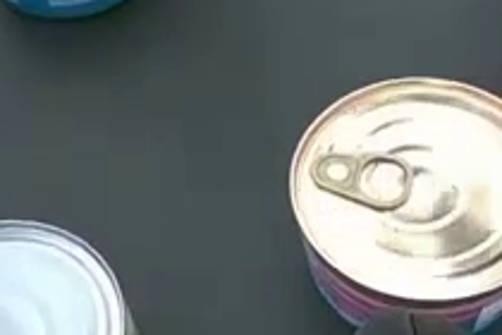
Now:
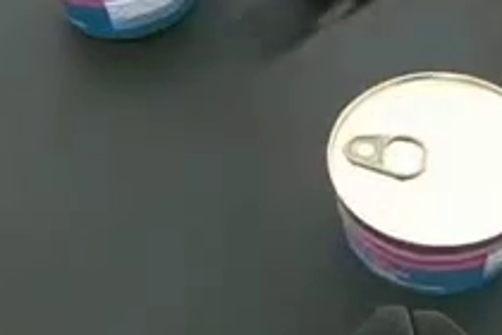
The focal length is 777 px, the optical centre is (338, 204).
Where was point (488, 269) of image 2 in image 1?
[482, 320]
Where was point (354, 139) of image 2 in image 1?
[324, 159]
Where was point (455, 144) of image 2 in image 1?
[446, 166]
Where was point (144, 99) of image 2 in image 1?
[81, 91]
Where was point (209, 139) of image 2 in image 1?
[154, 144]
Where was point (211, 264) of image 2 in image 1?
[148, 299]
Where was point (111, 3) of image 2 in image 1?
out of view
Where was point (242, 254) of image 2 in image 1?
[186, 288]
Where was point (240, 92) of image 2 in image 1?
[194, 87]
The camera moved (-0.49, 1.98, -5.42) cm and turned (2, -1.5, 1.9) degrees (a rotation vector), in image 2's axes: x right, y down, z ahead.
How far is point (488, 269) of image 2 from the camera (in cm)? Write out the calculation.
Match in image 1: (482, 320)
Lens distortion: small
With the camera's turn undone = (482, 320) rotated by (-2, 1.5, -1.9) degrees = (508, 343)
Parallax in y = 343 - 269 = 74 px
Pixels from centre = 343 - 204 = 139 px
Depth = (focal length × move down - pixels from centre × move ahead) / parallax = (777 × 1.98 - 139 × (-5.42)) / 74 = (1538.46 - (-753.38)) / 74 = 2291.84 / 74 = 31.0 cm
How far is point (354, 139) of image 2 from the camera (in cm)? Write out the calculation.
Match in image 1: (324, 159)
Lens distortion: small
With the camera's turn undone = (324, 159) rotated by (-2, 1.5, -1.9) degrees = (343, 186)
Parallax in y = 186 - 139 = 47 px
Pixels from centre = 186 - 204 = -18 px
Depth = (focal length × move down - pixels from centre × move ahead) / parallax = (777 × 1.98 - (-18) × (-5.42)) / 47 = (1538.46 - 97.56) / 47 = 1440.9 / 47 = 30.7 cm
